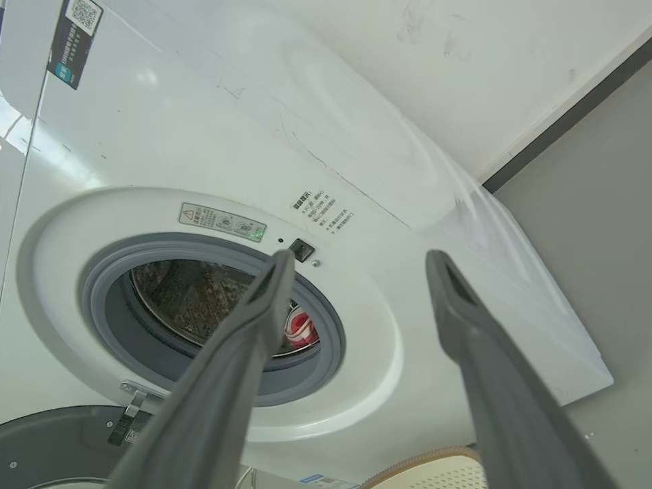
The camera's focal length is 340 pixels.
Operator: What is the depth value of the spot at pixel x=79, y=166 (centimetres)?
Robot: Roughly 30.3 cm from the viewpoint.
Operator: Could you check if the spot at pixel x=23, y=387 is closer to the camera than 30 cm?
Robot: no
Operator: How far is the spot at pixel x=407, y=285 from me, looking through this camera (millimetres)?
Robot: It's 347 mm away.
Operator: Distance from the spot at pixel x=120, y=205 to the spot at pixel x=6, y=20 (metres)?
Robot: approx 0.161 m
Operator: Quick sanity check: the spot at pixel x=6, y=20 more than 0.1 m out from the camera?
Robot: yes
